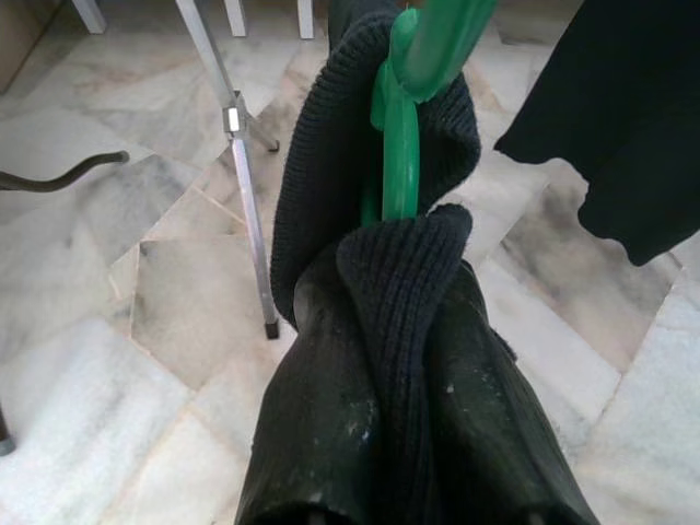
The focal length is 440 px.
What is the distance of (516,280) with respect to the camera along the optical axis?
2.717 ft

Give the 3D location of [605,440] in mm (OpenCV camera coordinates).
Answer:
(412, 279, 694)

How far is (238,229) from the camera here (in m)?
0.869

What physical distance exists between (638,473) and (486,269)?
400 mm

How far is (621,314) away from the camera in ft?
2.627

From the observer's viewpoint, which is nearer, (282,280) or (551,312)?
(282,280)

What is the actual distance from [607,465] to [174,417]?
688 mm

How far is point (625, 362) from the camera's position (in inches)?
29.76

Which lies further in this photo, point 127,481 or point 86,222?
point 86,222

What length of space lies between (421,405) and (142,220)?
930 millimetres

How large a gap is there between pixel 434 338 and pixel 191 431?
2.383 feet

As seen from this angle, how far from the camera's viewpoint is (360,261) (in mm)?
65

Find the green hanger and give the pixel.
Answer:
(404, 143)

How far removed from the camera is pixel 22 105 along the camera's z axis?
102.7cm

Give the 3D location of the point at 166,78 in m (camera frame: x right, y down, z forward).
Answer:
(-0.453, -0.469, 1.082)

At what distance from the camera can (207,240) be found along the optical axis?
2.810 feet

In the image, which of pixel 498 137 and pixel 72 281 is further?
pixel 498 137

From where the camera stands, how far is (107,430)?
69.2 centimetres
